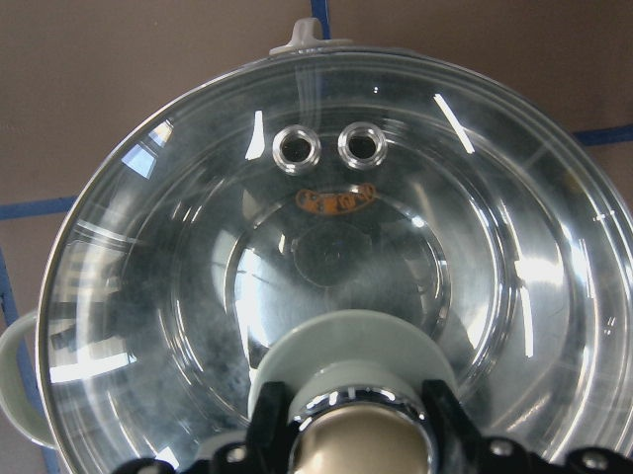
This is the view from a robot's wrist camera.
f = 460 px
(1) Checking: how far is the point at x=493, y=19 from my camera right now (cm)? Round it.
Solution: about 28 cm
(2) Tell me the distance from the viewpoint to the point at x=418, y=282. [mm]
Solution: about 242 mm
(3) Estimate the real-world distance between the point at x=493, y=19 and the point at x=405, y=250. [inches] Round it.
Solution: about 6 in
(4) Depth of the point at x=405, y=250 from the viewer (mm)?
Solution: about 238 mm
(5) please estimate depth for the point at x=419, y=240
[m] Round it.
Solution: about 0.24 m
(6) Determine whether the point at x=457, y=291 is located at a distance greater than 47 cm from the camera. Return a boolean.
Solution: false
